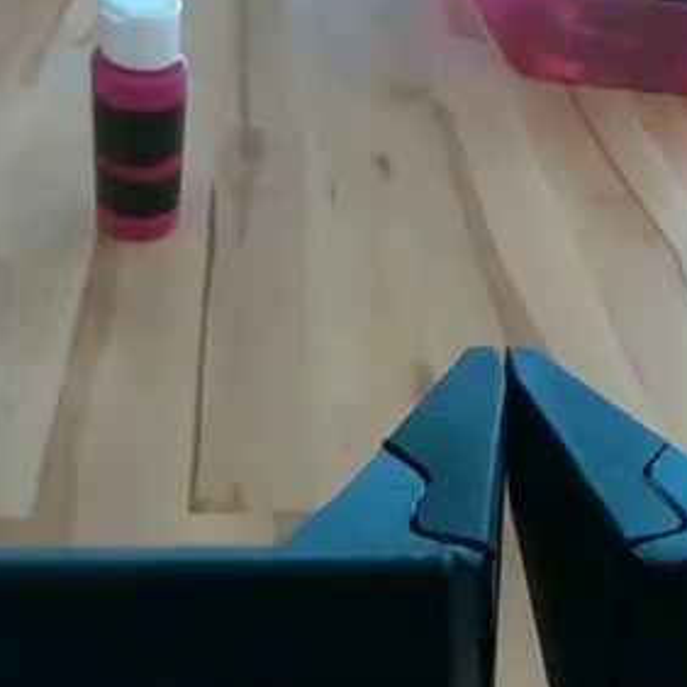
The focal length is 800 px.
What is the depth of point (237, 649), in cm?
3.6
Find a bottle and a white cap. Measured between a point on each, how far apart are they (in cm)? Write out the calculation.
Bottle: pixel (137, 59), depth ≈ 27.3 cm
White cap: pixel (142, 6), depth ≈ 26.9 cm
Difference in the image plane ≈ 1.7 cm
Depth difference = 27.3 - 26.9 = 0.4 cm
Total distance = √(difference in the image plane² + depth difference²) = √(1.7² + 0.4²) = 1.7 cm
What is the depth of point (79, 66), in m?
0.413
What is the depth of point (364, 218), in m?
0.373
